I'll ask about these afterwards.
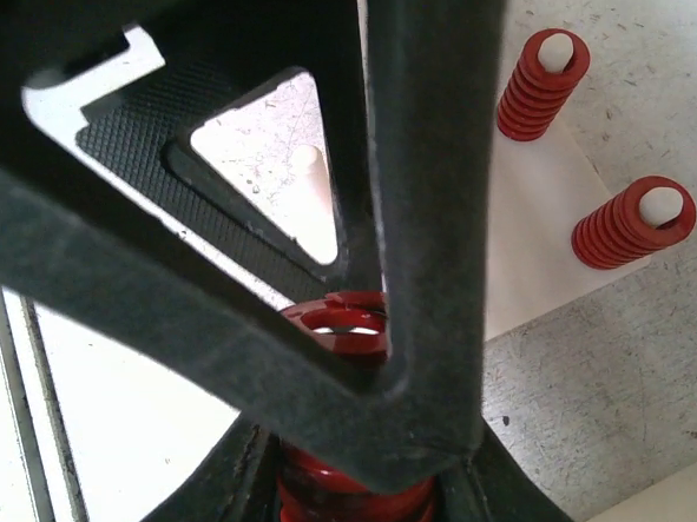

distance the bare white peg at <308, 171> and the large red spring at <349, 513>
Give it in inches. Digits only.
5.6
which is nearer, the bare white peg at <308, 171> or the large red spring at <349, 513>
large red spring
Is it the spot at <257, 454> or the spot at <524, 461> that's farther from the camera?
spot at <524, 461>
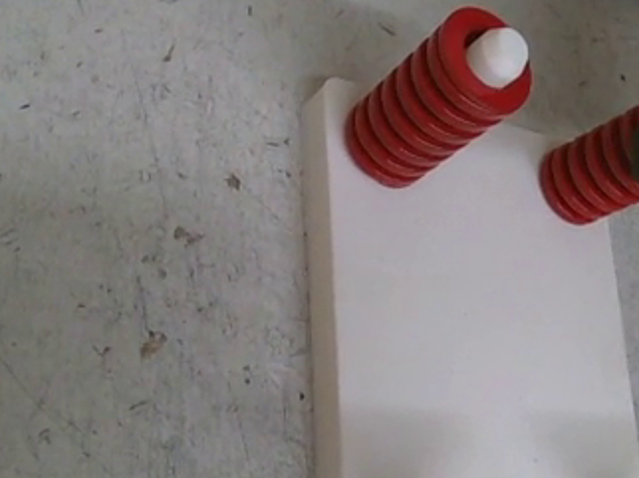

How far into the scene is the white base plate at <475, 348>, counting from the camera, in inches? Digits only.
9.3
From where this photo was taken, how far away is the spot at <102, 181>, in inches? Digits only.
8.3
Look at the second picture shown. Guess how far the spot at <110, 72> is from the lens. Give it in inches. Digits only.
8.8
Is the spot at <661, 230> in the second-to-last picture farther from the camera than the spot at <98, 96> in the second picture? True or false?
false
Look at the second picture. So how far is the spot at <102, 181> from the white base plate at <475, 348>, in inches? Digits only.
4.7
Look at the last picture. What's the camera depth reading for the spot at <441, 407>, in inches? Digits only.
8.8
